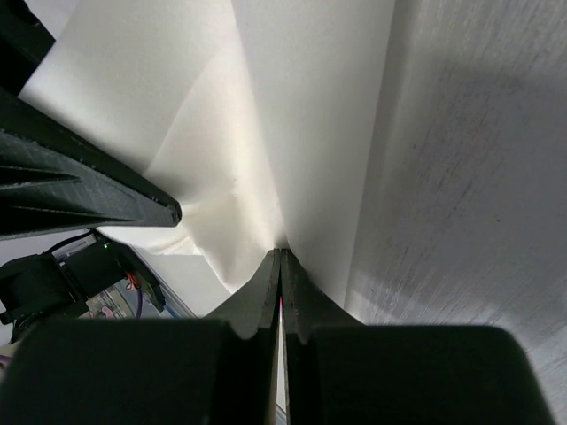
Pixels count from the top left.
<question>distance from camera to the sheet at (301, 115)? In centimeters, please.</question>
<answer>approx. 10.6 centimeters</answer>
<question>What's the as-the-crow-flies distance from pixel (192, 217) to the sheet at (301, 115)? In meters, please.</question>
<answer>approx. 0.072 meters</answer>
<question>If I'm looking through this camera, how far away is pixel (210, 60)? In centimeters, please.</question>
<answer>approx. 11.0 centimeters</answer>
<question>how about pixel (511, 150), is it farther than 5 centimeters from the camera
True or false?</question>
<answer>true</answer>
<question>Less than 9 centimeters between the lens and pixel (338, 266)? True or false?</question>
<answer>false</answer>
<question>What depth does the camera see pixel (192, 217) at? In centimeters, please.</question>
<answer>approx. 15.1 centimeters</answer>
